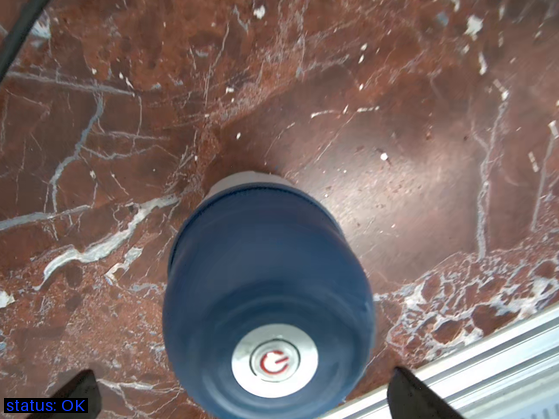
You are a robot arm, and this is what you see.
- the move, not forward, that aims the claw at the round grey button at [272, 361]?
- 1.1 cm to the right, then 0.3 cm up
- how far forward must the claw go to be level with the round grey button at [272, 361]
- ~0.5 cm
